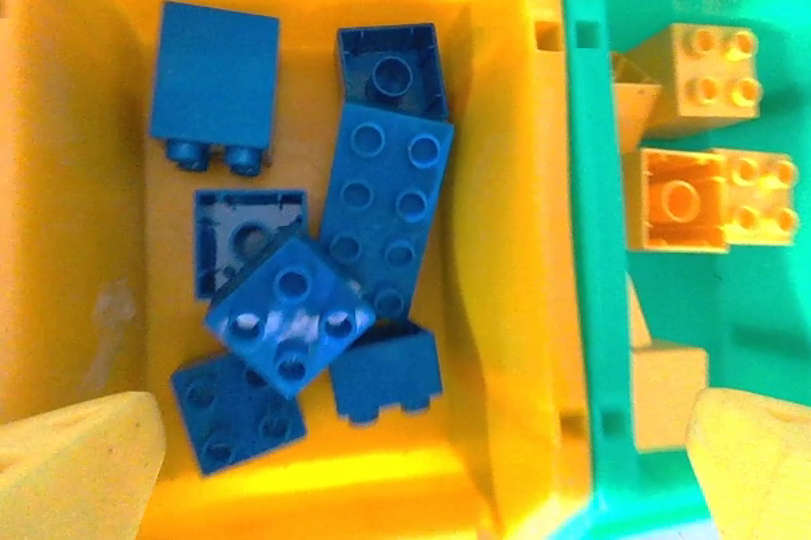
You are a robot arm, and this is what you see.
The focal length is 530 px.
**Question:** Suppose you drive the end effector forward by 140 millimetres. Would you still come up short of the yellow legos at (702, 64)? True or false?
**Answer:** false

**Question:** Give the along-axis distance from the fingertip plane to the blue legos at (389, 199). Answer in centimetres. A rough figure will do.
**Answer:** 7

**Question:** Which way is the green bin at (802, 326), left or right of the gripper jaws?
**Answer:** right

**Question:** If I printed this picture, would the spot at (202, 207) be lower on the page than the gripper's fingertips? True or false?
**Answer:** false

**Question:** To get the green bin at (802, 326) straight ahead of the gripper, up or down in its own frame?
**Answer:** down

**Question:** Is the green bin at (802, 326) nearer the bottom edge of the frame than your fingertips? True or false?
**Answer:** false

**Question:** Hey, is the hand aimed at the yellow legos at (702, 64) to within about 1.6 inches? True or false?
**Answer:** false

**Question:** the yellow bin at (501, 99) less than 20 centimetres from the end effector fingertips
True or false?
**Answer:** true

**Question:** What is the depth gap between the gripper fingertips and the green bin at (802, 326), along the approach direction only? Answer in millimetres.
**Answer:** 93

